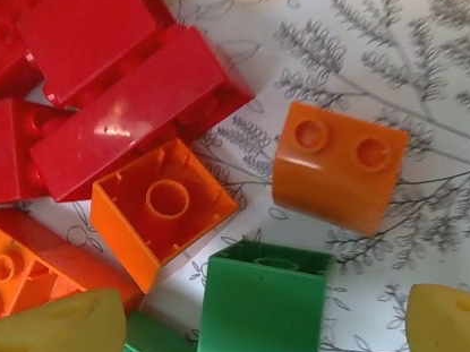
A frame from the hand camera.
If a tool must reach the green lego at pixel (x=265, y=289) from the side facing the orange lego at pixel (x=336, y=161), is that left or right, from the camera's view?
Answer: right
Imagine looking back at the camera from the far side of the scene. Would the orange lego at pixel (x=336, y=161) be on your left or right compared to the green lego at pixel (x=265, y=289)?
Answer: left
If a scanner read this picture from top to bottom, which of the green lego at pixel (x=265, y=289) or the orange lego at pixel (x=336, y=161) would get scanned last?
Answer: the green lego
